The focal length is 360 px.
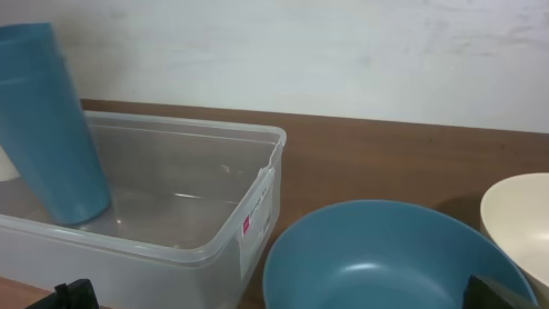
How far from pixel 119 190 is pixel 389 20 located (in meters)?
0.447

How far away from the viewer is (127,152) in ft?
1.411

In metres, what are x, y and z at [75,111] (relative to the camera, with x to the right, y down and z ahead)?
(-0.196, -0.042, 0.352)

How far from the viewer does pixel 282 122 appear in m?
0.623

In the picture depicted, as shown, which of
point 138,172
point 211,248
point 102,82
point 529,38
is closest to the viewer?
point 211,248

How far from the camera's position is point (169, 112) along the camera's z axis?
68.8cm

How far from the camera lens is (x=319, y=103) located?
24.82 inches

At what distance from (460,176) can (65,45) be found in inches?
29.92

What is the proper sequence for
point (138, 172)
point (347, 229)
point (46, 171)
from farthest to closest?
point (138, 172) → point (46, 171) → point (347, 229)

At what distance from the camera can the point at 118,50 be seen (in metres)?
0.700

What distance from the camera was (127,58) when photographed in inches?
27.66

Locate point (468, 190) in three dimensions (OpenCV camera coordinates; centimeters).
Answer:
(23.1, 4.3, 42.7)

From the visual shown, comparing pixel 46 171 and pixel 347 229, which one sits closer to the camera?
pixel 347 229

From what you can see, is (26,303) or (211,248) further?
(26,303)

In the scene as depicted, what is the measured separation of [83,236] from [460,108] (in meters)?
0.545

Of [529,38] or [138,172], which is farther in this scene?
[529,38]

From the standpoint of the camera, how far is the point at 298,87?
627mm

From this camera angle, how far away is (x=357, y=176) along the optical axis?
46.6cm

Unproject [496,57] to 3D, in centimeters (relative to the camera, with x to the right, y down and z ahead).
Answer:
(31.6, -13.8, 51.7)

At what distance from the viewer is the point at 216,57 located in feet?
2.119

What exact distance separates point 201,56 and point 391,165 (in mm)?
384

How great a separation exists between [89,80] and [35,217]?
42.9 centimetres

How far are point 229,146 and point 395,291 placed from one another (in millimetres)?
209
